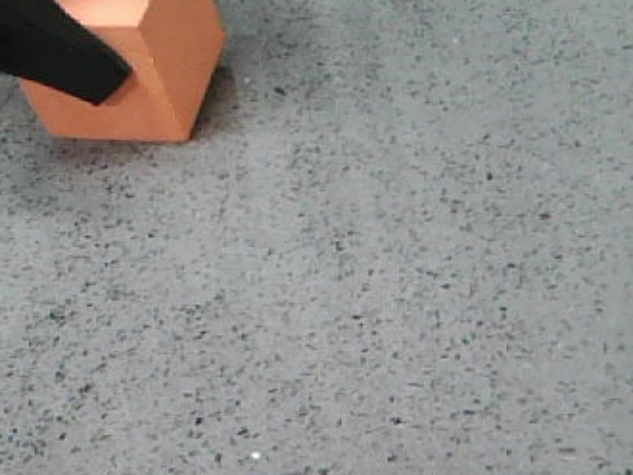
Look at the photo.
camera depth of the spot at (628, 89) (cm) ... 36
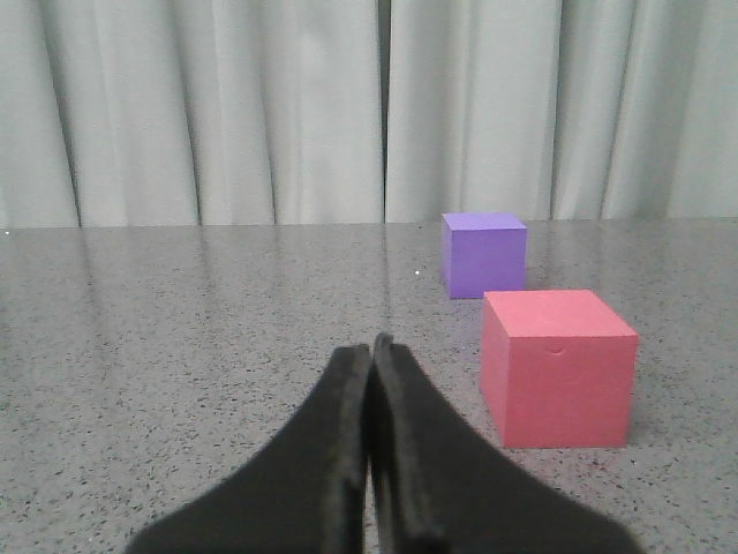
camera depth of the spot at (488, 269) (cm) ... 46
